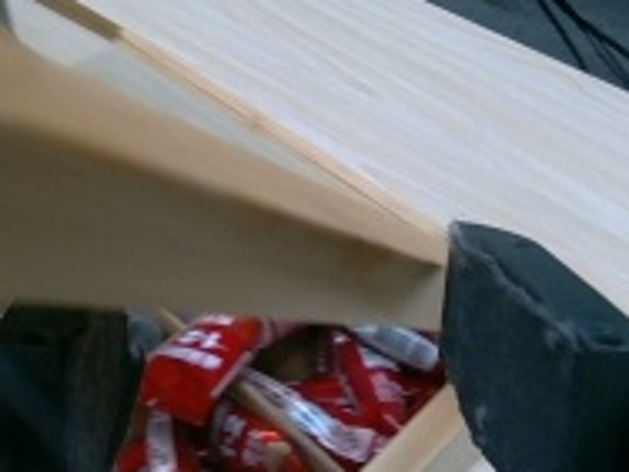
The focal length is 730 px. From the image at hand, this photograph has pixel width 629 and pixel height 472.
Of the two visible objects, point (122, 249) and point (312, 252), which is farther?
point (312, 252)

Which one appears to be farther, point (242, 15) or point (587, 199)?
point (242, 15)

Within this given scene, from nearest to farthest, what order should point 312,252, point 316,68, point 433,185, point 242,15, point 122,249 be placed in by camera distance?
1. point 122,249
2. point 312,252
3. point 433,185
4. point 316,68
5. point 242,15

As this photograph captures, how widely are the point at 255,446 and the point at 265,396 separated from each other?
0.98 inches

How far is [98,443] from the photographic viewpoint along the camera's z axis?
3.07 inches

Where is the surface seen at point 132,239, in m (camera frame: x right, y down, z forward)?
(-0.016, 0.000, 0.063)

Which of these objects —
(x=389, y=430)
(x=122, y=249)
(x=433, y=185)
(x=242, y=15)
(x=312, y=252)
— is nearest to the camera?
(x=122, y=249)

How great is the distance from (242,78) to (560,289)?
1.273 ft

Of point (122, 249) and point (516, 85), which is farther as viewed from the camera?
point (516, 85)

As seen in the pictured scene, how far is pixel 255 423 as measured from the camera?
0.212 m

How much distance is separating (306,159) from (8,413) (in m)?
0.226

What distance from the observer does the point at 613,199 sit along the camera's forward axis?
40.2 cm

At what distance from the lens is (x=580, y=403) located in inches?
2.93

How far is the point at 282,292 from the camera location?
0.086 metres

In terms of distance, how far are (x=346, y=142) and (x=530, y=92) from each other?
0.128 meters

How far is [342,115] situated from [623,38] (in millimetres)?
1490

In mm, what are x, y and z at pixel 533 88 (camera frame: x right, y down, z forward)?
(133, -91, 466)

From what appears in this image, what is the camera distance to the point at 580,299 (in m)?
0.083

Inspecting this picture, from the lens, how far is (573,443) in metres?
0.075

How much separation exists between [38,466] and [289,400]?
0.558 feet

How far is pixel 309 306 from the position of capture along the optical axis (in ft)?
0.304

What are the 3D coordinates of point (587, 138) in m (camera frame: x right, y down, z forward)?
(0.153, -0.055, 0.435)

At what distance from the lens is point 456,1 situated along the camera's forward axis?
1768 millimetres
